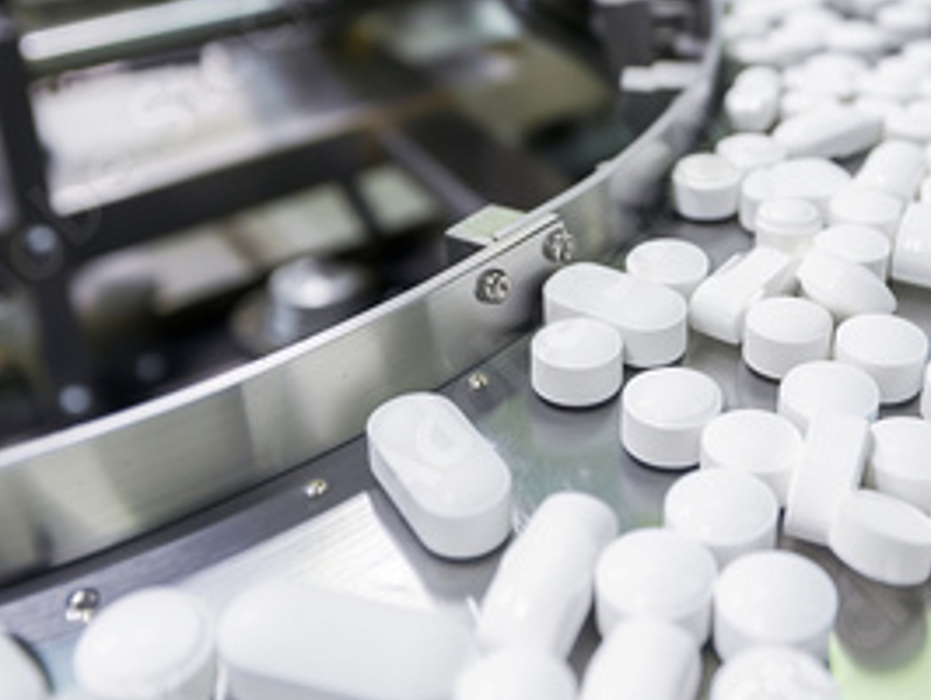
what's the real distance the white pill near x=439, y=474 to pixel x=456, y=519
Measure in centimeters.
0.5 cm
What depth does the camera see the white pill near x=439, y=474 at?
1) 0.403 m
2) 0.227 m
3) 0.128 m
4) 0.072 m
3
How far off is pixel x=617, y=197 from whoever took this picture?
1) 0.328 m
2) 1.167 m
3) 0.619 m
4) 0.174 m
4
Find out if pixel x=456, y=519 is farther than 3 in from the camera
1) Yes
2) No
1
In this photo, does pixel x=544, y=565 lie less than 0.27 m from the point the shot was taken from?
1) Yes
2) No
1
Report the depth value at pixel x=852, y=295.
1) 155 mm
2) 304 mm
1
